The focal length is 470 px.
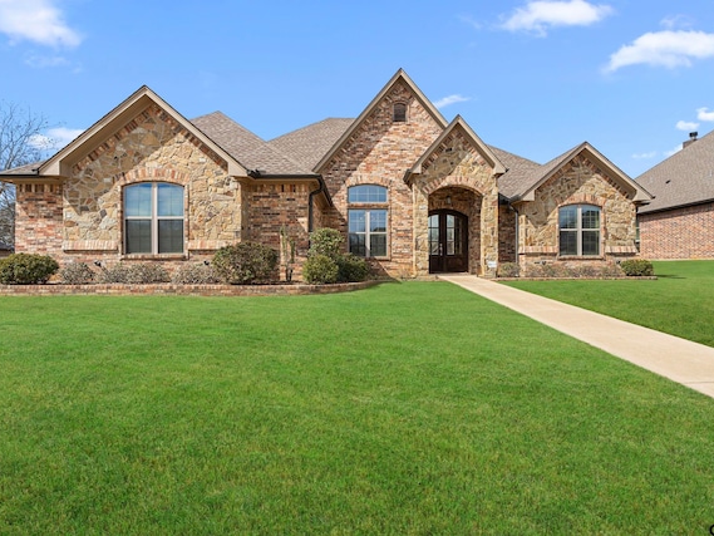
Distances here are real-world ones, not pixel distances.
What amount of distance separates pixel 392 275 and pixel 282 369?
1490cm

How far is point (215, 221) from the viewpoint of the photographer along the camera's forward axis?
15.6 meters

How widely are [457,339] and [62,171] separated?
14.2m

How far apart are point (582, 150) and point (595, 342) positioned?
14701mm

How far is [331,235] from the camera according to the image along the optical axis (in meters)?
16.6

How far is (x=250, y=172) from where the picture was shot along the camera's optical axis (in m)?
15.5

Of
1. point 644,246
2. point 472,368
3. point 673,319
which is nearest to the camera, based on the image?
point 472,368

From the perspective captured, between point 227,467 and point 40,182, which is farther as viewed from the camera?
point 40,182

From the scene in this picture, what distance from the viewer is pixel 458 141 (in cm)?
1897

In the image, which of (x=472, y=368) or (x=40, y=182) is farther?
(x=40, y=182)

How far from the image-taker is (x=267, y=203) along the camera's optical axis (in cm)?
1691

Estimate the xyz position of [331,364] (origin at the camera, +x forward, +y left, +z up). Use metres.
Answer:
(5.66, 0.30, -1.16)

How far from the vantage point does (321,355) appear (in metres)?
6.07

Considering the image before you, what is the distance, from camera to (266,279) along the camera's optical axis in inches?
565

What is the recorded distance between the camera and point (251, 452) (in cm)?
336

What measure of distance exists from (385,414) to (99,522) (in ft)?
7.23

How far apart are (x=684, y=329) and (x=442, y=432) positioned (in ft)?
23.6

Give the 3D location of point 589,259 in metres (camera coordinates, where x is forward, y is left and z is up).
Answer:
(20.00, -10.05, 0.38)

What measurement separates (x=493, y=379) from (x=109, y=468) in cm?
365

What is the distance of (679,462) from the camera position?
127 inches

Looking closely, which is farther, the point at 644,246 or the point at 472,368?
the point at 644,246

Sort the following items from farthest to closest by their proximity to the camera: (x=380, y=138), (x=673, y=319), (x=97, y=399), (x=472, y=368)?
(x=380, y=138) → (x=673, y=319) → (x=472, y=368) → (x=97, y=399)

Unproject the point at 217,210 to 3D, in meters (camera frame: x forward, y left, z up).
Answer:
(15.64, 4.60, 1.91)
